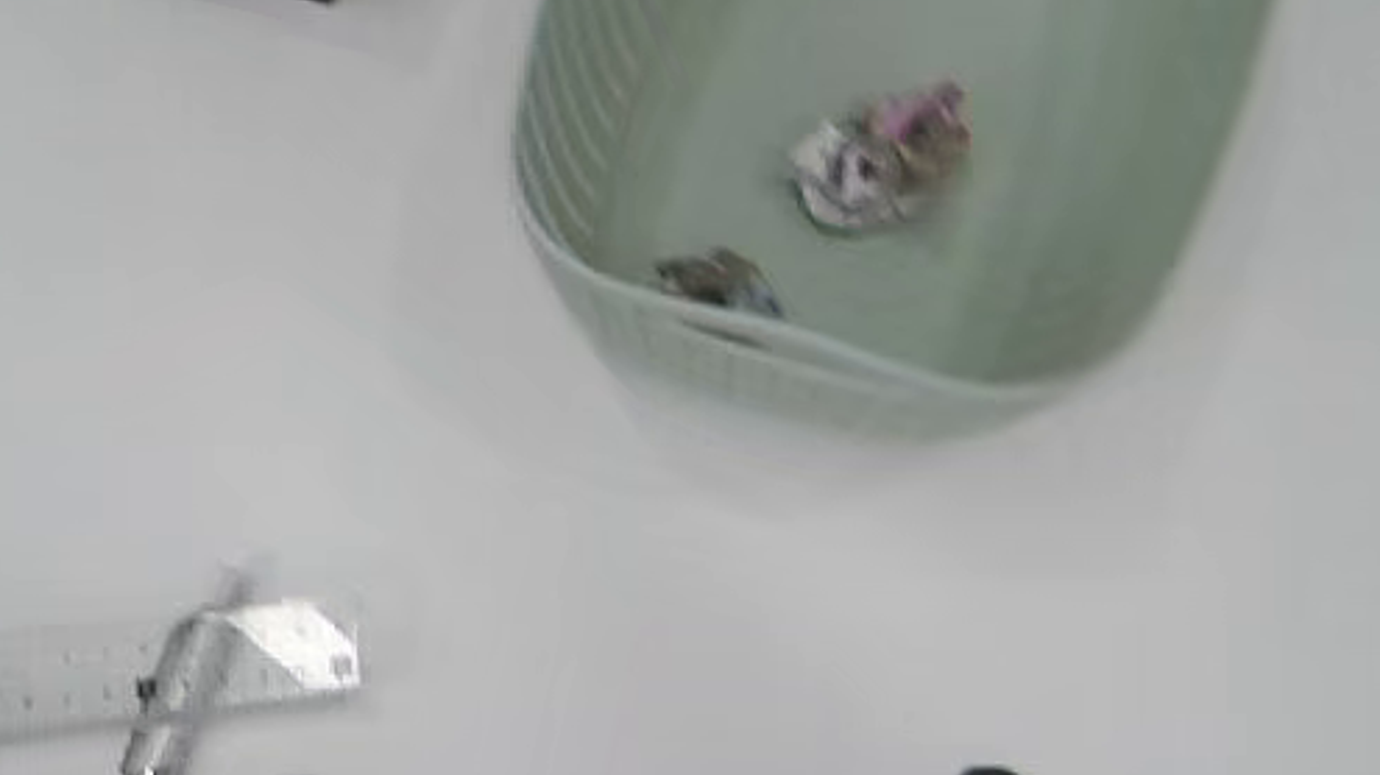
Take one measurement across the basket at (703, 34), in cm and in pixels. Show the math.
Physical size ≈ 15.3 cm
Edges: (517, 171), (1211, 171)
Size in pixels = 1211 - 517 = 694 px
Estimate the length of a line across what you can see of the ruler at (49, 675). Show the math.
Physical size ≈ 2.8 cm
Edges: (44, 629), (56, 734)
Size in pixels = √((56 - 44)² + (734 - 629)²) = 106 px
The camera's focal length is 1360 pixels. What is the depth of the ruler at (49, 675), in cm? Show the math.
Depth = focal length · physical size / size in pixels = 1360 · 2.8 / 106 = 35.9 cm
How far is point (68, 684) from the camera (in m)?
0.356
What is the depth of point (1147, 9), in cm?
38.0
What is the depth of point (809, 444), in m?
0.378
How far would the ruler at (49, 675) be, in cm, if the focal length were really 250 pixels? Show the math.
Depth = focal length · physical size / size in pixels = 250 · 2.8 / 106 = 6.6 cm
